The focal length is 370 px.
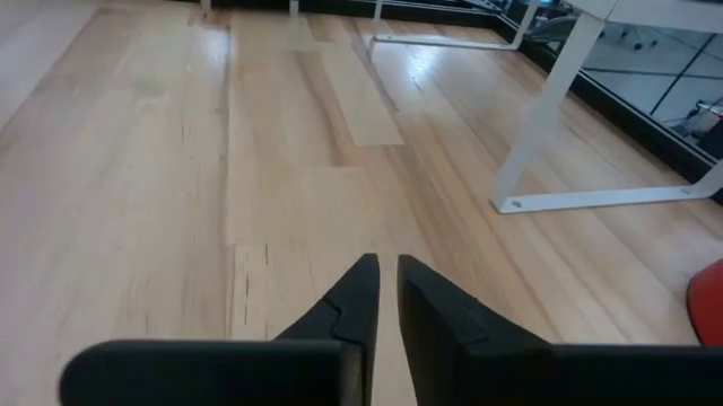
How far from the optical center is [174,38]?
36.9cm

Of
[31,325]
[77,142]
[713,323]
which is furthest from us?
[77,142]

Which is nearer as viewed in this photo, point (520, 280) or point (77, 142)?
point (520, 280)

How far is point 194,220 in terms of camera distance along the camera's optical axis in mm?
205

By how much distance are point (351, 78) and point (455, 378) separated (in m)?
0.34

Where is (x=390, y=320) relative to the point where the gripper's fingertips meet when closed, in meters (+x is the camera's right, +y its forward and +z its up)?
(0.005, 0.069, -0.038)

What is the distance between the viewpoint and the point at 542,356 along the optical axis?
38 millimetres

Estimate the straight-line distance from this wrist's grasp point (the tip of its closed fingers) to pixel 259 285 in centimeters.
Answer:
9.6

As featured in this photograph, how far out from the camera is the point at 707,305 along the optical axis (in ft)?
0.67

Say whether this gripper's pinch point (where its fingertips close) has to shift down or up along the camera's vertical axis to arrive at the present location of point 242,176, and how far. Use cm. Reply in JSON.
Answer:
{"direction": "up", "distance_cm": 3.8}

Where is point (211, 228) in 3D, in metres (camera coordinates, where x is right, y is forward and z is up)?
(-0.081, 0.202, -0.012)

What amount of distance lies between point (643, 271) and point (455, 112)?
198mm

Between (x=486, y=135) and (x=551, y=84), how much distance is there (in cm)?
13.0

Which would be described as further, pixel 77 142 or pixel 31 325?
pixel 77 142

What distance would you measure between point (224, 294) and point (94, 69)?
25.8cm

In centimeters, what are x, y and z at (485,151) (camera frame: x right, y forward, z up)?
(10.6, 30.5, 4.5)

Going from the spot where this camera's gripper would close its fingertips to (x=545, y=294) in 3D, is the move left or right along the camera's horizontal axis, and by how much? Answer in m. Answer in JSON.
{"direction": "right", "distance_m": 0.095}

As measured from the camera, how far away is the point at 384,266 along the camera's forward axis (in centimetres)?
20.2

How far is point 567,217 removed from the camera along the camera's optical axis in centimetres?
25.9

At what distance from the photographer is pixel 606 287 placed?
21.7 centimetres

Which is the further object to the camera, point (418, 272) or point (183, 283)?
point (183, 283)

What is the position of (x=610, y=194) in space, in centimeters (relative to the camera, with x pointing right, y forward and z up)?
(19.8, 28.5, 0.9)

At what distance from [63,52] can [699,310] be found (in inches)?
19.76

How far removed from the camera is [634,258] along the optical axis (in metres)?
0.24

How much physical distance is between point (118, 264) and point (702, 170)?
43.9cm

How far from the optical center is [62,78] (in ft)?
0.94

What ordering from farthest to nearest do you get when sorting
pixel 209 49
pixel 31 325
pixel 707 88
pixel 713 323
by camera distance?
pixel 707 88 > pixel 209 49 > pixel 713 323 > pixel 31 325
